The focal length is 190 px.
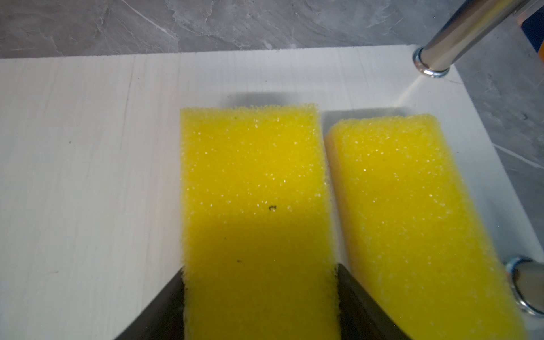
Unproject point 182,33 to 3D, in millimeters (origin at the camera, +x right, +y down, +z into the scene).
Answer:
(-109, -162, 250)

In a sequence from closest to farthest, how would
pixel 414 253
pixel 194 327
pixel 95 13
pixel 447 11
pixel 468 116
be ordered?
pixel 194 327 < pixel 414 253 < pixel 468 116 < pixel 95 13 < pixel 447 11

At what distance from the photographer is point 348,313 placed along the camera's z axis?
7.7 centimetres

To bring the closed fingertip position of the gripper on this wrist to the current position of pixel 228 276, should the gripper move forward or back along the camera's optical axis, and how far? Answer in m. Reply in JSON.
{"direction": "back", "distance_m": 0.021}

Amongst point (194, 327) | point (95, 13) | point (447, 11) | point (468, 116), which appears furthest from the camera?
point (447, 11)

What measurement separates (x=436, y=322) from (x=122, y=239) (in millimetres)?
167

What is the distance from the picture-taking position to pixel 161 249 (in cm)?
11.1

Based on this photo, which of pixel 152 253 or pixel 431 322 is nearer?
pixel 431 322

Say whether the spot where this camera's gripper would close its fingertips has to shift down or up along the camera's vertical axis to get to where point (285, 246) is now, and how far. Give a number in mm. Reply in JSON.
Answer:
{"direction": "up", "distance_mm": 20}

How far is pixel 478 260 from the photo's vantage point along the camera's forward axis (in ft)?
0.32

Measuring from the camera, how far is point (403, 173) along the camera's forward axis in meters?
0.11

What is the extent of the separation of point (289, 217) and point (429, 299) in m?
0.08

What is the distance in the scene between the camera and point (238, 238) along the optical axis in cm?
7.6

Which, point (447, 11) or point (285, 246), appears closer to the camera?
point (285, 246)

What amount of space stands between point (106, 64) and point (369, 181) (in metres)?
0.20

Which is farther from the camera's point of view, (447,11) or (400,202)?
(447,11)

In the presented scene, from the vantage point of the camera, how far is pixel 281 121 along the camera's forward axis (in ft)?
0.28

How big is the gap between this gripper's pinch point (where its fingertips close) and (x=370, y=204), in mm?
65

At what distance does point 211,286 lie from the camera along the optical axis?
73mm

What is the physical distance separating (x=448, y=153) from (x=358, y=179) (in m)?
0.06

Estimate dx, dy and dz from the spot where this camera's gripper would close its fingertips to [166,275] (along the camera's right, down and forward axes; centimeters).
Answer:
(-5.5, 0.8, 1.3)

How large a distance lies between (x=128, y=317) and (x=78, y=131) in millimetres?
116

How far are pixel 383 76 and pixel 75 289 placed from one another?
0.804 ft

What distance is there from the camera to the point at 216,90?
0.15 metres

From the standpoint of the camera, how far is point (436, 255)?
96 mm

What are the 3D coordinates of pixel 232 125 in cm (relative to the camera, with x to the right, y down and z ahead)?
(-1.4, -1.6, 8.2)

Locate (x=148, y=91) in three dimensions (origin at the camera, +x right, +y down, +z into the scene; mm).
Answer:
(-88, -51, 143)
